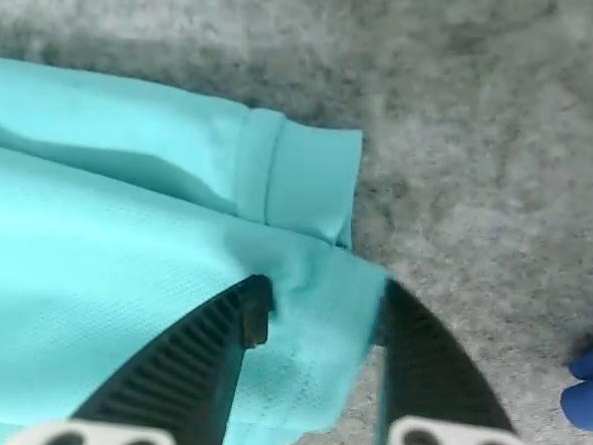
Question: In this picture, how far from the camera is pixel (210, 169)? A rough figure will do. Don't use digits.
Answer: One hundred twelve millimetres.

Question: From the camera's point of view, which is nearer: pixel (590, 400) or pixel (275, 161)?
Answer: Pixel (275, 161).

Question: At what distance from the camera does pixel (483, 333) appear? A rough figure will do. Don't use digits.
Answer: One hundred sixty-three millimetres.

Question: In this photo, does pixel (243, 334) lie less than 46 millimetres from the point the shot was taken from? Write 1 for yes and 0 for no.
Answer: 0

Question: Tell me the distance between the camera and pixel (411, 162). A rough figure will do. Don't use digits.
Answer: One hundred twenty-four millimetres.

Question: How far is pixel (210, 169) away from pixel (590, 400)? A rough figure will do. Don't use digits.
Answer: One hundred forty-five millimetres.

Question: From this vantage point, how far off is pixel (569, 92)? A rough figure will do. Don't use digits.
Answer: One hundred eleven millimetres.

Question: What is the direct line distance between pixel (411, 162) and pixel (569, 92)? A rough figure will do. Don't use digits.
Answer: Forty-one millimetres.

